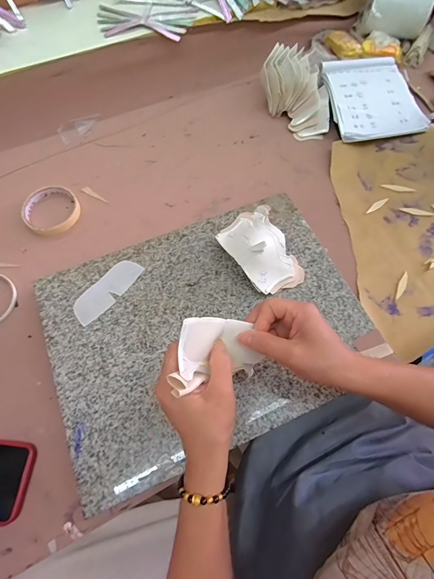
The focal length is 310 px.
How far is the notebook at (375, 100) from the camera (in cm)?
56.5
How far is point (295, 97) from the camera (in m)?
0.535
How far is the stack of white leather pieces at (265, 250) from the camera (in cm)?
42.8
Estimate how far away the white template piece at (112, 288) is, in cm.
42.9
